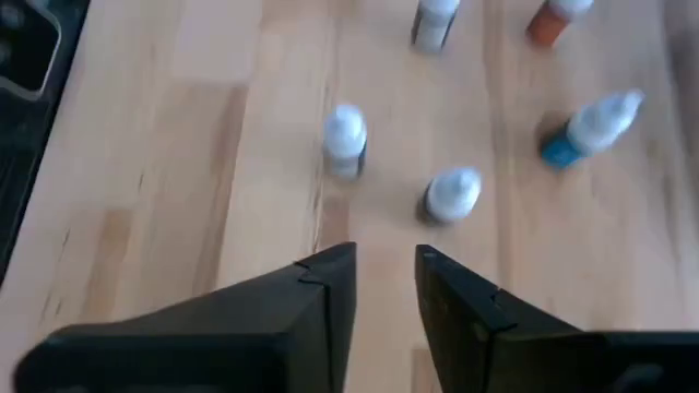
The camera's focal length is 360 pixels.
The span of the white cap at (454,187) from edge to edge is 0.8 inches.
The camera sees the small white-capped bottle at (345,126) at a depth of 5.0 inches.
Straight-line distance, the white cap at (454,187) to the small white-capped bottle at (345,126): 1.7 inches.
